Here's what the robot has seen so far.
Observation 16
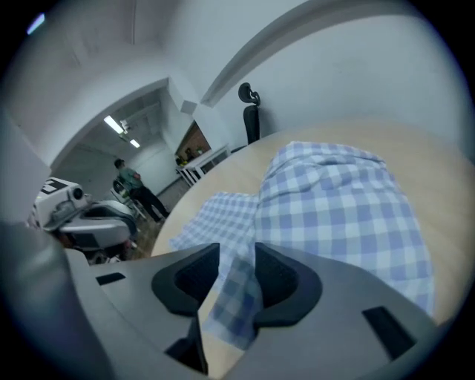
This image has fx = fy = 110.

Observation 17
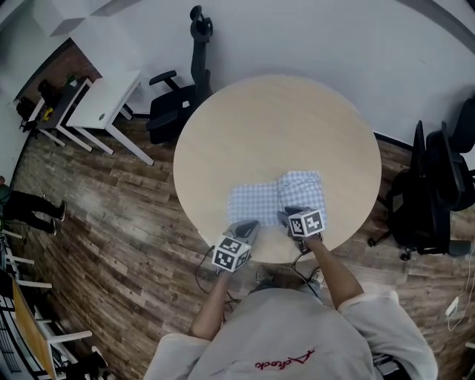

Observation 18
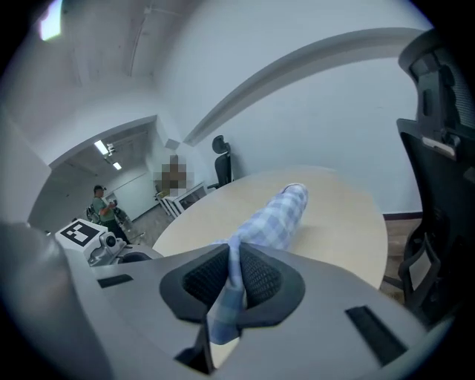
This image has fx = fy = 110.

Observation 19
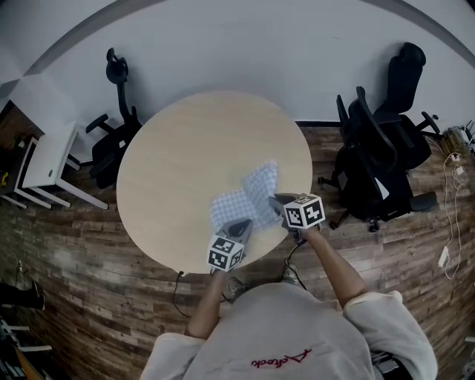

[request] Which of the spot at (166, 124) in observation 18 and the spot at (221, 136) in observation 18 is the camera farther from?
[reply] spot at (166, 124) in observation 18
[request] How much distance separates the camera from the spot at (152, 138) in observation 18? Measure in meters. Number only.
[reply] 2.68
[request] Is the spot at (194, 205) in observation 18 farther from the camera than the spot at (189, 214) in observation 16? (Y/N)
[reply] Y
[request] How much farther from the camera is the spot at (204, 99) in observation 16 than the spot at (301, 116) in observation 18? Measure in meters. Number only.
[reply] 0.62
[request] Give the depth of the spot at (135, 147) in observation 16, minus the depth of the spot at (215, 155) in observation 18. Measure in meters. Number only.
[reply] 2.59
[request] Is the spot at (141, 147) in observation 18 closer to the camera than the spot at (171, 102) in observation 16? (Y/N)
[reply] N
